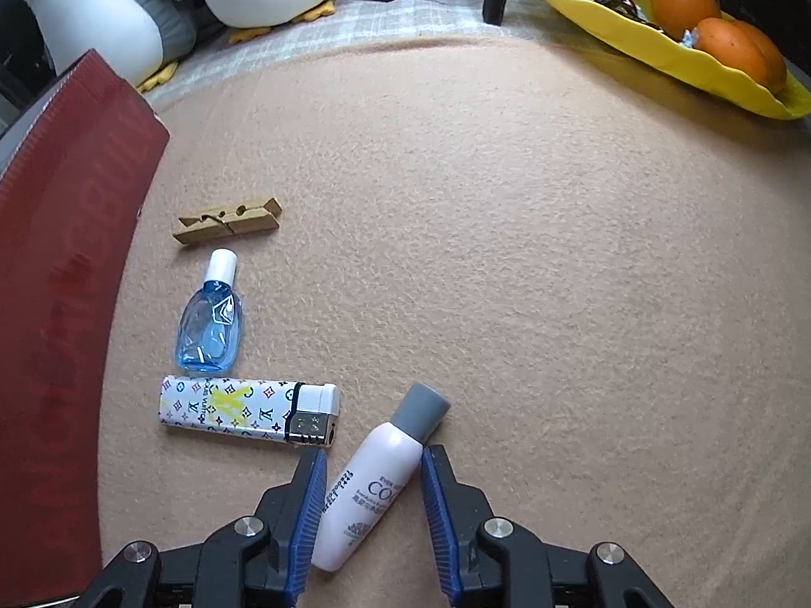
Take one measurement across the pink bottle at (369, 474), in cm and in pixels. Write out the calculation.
True span ≈ 2.0 cm
Endpoints: (350, 459), (397, 496)
Span in pixels = √((397 − 350)² + (496 − 459)²) = 60 px
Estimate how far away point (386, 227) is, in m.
0.156
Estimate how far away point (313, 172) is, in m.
0.173
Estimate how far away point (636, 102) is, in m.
0.148
